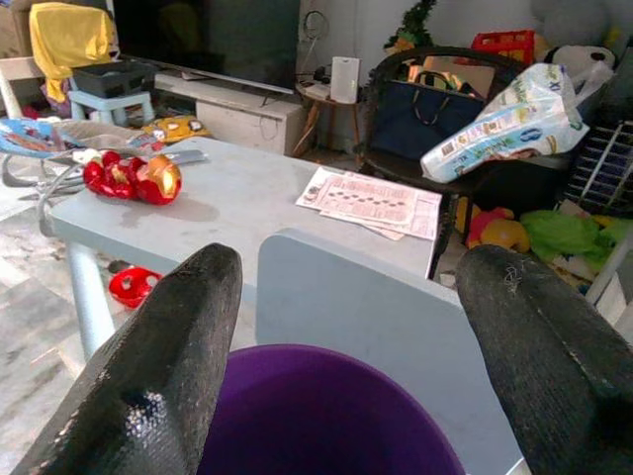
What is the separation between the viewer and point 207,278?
0.254 ft

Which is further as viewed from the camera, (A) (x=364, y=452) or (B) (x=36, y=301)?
(B) (x=36, y=301)

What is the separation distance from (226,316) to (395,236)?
766 mm

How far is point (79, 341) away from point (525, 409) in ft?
4.020

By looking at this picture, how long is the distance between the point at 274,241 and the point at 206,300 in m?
0.421

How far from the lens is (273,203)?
0.883m

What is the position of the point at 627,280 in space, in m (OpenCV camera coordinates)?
(0.862, 0.131, 1.105)

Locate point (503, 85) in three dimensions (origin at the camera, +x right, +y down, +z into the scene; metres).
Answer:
(0.659, -0.517, 1.400)

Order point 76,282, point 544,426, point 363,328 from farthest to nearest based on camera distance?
point 76,282 > point 363,328 > point 544,426

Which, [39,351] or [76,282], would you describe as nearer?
[76,282]

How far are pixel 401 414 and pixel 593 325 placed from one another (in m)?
0.342

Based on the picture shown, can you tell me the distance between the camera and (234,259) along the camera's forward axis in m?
0.096

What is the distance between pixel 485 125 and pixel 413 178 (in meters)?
0.250

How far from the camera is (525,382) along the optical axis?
73 mm

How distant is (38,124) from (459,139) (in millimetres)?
1473

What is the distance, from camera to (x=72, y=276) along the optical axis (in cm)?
83.8

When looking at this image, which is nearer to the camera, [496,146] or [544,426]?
[544,426]

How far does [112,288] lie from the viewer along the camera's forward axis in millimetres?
1152

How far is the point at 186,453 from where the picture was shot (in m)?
0.063

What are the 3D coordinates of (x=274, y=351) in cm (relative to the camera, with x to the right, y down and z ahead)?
(-4.0, 11.6, 39.1)

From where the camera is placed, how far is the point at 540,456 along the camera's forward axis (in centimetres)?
7.1

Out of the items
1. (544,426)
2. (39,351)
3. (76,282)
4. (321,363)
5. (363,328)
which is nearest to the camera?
(544,426)

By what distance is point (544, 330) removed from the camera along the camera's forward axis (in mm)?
67
